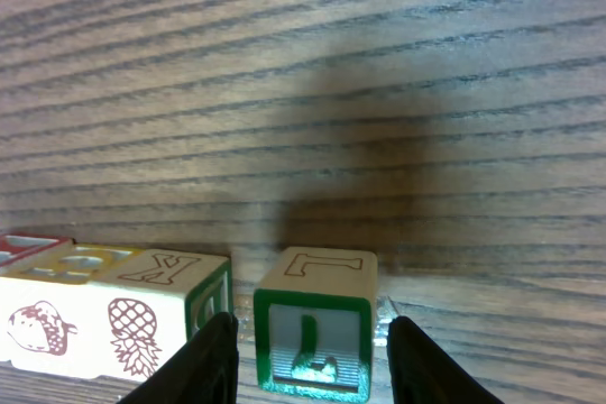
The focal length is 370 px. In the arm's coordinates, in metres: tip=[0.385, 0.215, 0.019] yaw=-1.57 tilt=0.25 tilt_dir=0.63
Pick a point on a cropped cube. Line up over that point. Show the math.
Cropped cube: at (314, 297)
Going straight down, the gripper lands at: (321, 334)
Error right in the picture ≈ 0.000 m
Error up in the picture ≈ 0.014 m
Picture right, in the arm's axes = (cos(yaw), sin(yaw)) = (cos(-1.57), sin(-1.57)) = (0.001, -1.000)
Picture up, in the arm's axes = (-sin(yaw), cos(yaw)) = (1.000, 0.001)
Move = error right × picture right + error up × picture up = 0.000 × (0.001, -1.000) + 0.014 × (1.000, 0.001) = (0.014, 0.000) m
New position = tip + move = (0.385, 0.215) + (0.014, 0.000) = (0.399, 0.215) m
Distance to move = √(0.014² + 0.000²) = 0.014 m
Already lined up (within 0.02 m)? 0.014 < 0.02, so yes
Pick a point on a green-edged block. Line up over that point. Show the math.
Green-edged block: at (311, 382)
Going straight down, the gripper lands at: (321, 334)
Error right in the picture ≈ 0.000 m
Error up in the picture ≈ -0.006 m
Picture right, in the arm's axes = (cos(yaw), sin(yaw)) = (cos(-1.57), sin(-1.57)) = (0.001, -1.000)
Picture up, in the arm's axes = (-sin(yaw), cos(yaw)) = (1.000, 0.001)
Move = error right × picture right + error up × picture up = 0.000 × (0.001, -1.000) + (-0.006) × (1.000, 0.001) = (-0.006, 0.000) m
New position = tip + move = (0.385, 0.215) + (-0.006, 0.000) = (0.379, 0.215) m
Distance to move = √((-0.006)² + 0.000²) = 0.006 m
Already lined up (within 0.02 m)? 0.006 < 0.02, so yes
